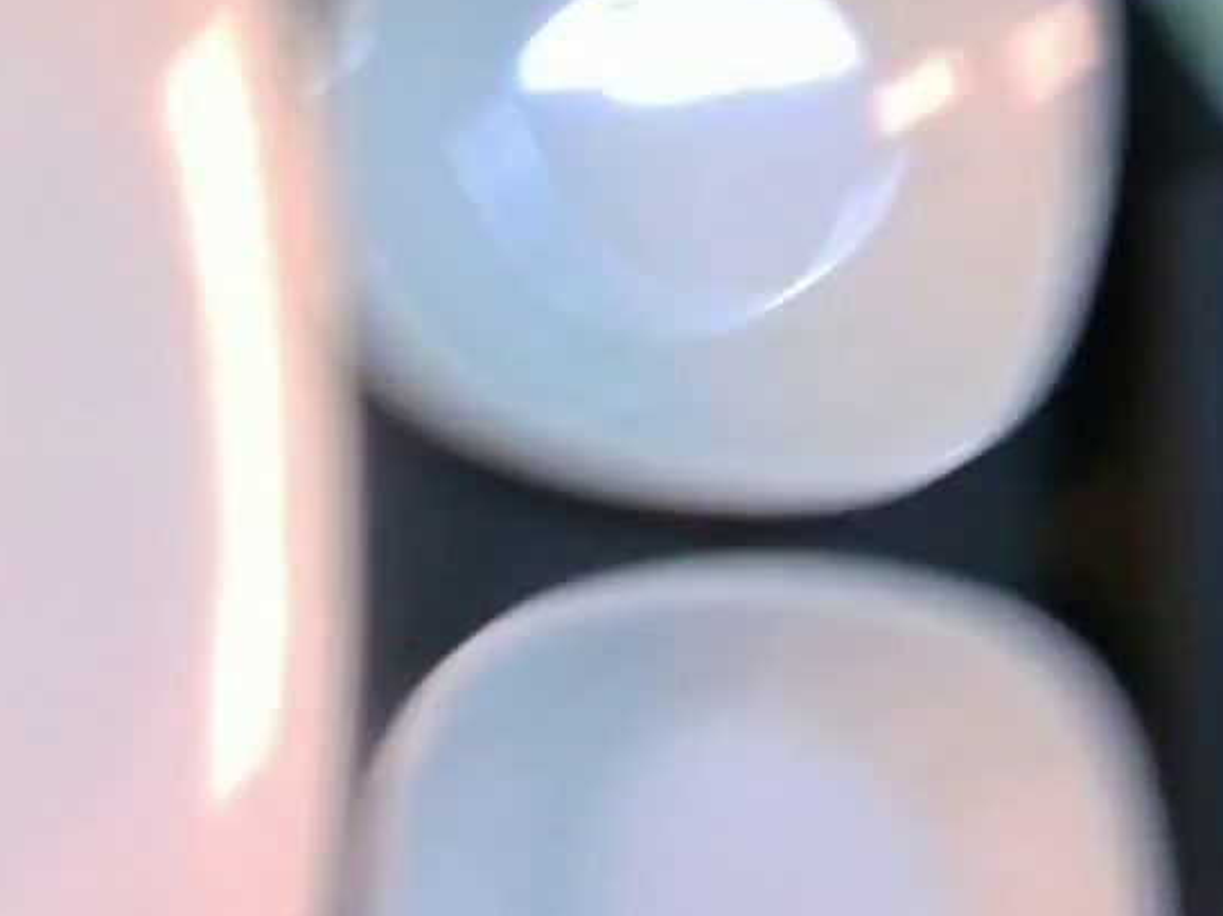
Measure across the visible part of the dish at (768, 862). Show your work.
Physical size ≈ 12.8 cm
Edges: (359, 848), (1167, 848)
Size in the image = 1167 − 359 = 808 px
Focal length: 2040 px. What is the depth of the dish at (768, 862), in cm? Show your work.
Depth = focal length × physical size ÷ size in the image = 2040 × 12.8 ÷ 808 = 32.3 cm
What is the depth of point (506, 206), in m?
0.319
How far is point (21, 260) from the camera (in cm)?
31.2
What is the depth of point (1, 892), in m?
0.309
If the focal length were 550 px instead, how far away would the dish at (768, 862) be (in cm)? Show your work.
Depth = focal length × physical size ÷ size in the image = 550 × 12.8 ÷ 808 = 8.7 cm
